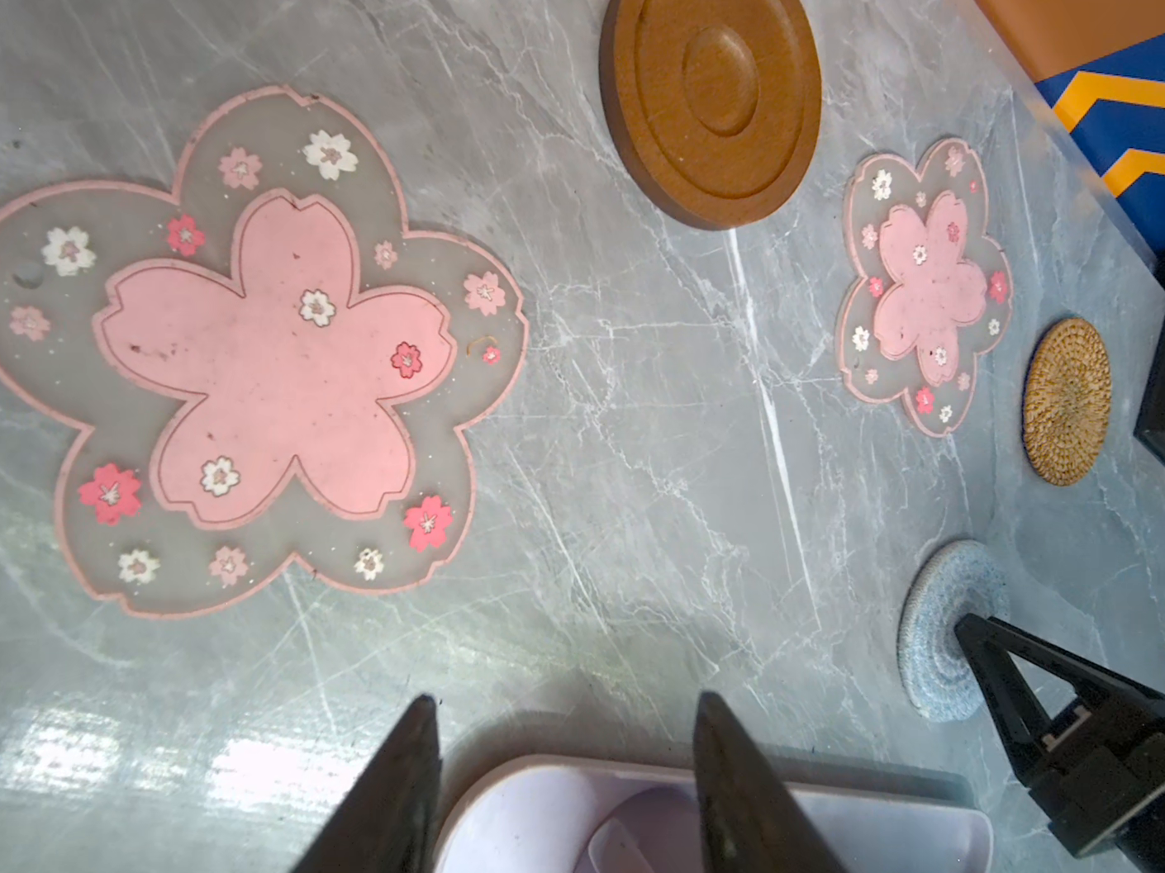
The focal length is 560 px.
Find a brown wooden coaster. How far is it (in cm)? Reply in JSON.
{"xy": [1069, 369], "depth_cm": 37.5}
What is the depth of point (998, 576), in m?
0.359
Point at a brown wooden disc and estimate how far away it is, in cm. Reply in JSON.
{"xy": [706, 49], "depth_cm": 23.2}
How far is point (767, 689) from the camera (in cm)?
28.1
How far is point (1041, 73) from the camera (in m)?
0.370
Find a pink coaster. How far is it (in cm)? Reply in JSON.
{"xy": [270, 348], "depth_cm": 17.5}
